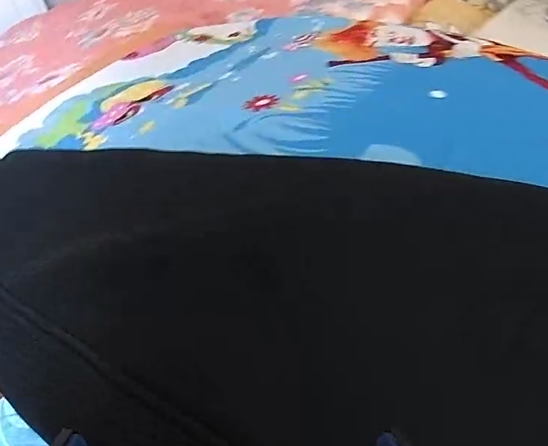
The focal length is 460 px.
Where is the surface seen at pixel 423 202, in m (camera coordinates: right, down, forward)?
(0.081, -0.014, 0.239)

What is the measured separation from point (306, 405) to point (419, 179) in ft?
0.475

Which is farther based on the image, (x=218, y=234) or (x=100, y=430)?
(x=218, y=234)

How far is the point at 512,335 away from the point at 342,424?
0.082 metres

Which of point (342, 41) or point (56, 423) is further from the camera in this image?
point (342, 41)

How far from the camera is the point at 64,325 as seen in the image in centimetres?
22.7

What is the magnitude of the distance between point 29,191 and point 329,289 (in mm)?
279

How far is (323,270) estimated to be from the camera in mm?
224

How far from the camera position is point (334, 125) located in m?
0.364

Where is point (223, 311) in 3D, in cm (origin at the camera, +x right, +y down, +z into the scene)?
(-2.4, 4.2, 21.6)

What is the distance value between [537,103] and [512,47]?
132 mm

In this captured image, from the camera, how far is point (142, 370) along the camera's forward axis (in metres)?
0.195

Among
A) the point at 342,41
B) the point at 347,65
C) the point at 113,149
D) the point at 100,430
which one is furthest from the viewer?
the point at 342,41

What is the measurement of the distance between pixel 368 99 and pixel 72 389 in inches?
12.93

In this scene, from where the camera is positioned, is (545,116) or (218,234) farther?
(545,116)

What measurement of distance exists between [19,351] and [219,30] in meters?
0.605

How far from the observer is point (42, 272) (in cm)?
26.5

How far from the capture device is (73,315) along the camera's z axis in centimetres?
23.0

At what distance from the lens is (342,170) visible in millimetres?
277

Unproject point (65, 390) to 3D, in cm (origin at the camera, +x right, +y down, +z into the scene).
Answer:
(-10.4, 8.1, 19.9)

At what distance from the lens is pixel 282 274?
0.742 feet

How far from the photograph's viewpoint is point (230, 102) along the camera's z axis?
448 millimetres

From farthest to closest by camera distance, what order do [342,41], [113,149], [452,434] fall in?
1. [342,41]
2. [113,149]
3. [452,434]
